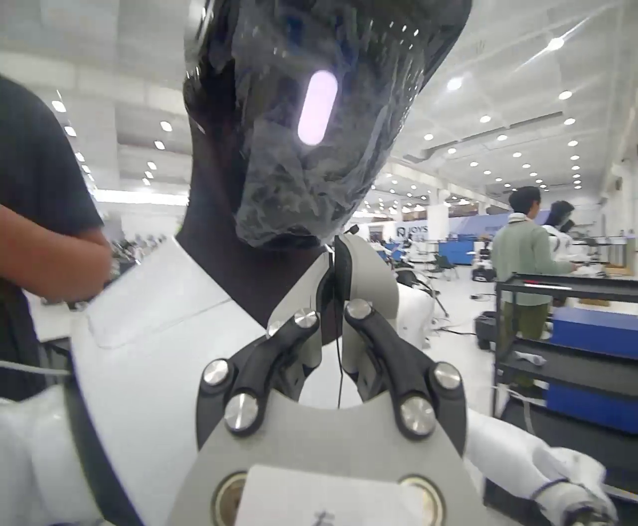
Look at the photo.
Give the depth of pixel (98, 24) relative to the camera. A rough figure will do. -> 2.4 m
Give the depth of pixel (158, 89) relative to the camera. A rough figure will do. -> 3.5 m
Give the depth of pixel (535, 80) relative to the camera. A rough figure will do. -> 3.6 m
